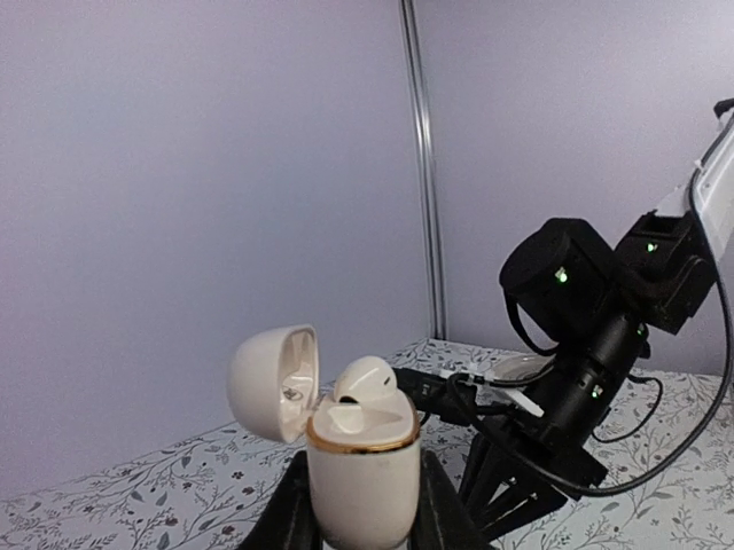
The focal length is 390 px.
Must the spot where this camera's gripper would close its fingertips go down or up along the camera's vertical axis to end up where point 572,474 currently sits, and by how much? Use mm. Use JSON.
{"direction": "down", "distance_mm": 75}

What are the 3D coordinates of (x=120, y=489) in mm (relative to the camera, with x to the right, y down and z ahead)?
(-327, 296, 400)

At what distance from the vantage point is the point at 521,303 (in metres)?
0.25

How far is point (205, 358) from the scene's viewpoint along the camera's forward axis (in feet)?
1.88

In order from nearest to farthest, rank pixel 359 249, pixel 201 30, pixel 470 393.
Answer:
pixel 470 393 < pixel 201 30 < pixel 359 249

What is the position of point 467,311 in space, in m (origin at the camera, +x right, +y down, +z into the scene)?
(0.254, 0.100, 0.932)

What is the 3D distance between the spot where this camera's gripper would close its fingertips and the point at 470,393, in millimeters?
158

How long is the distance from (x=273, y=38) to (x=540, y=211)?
63.1 cm

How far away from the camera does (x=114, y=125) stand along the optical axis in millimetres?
453

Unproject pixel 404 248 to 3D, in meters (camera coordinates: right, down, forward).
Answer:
(0.094, -0.051, 0.900)

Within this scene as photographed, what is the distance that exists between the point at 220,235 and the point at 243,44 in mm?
339

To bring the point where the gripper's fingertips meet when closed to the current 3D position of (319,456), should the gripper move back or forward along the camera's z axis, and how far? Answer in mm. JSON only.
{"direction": "back", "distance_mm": 30}

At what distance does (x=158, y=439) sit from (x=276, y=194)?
0.45 m

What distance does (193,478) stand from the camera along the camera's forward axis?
1.455 feet

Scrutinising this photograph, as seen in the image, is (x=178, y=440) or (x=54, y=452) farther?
(x=178, y=440)

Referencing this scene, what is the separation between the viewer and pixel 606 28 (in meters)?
0.56

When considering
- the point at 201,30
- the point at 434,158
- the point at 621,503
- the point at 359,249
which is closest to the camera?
the point at 621,503

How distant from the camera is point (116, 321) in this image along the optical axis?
47.2 centimetres

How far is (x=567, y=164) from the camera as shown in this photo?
0.70 metres

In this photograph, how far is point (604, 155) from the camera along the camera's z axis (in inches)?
25.03

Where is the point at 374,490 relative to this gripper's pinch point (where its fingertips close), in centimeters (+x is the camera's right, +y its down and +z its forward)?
(0.2, -1.4, -3.3)

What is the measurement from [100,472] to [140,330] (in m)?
0.23

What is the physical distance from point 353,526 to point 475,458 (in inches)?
8.53

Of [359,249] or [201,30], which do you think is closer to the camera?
[201,30]

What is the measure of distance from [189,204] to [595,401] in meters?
0.56

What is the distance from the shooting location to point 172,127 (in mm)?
517

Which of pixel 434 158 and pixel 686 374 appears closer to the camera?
pixel 686 374
